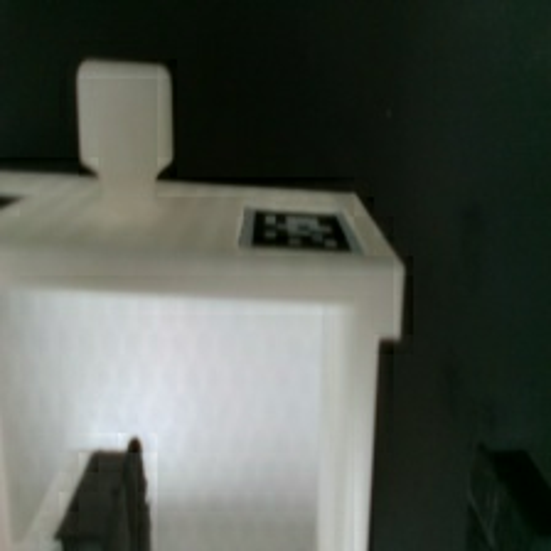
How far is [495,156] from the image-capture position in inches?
4.24

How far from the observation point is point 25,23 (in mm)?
100

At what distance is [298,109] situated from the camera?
0.105 meters

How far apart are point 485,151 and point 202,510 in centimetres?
10.1

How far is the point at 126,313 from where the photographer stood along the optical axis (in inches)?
4.38

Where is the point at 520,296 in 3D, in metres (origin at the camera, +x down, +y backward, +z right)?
(0.004, -0.114, 0.070)

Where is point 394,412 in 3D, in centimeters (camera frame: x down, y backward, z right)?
(2.4, -11.8, 3.5)

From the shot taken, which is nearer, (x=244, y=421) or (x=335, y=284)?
(x=335, y=284)

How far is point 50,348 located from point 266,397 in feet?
0.206

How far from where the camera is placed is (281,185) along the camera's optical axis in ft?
0.352

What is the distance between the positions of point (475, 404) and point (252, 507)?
0.071m

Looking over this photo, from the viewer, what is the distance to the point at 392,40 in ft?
0.337

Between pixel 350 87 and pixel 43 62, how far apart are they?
0.264 ft

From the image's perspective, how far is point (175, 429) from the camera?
0.383ft

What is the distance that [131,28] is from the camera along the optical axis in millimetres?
100

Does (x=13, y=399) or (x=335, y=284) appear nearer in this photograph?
(x=335, y=284)

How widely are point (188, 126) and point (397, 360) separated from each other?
0.071 m

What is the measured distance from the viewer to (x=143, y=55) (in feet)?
0.333

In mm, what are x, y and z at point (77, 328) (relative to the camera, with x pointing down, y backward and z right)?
(9, -112, -58)
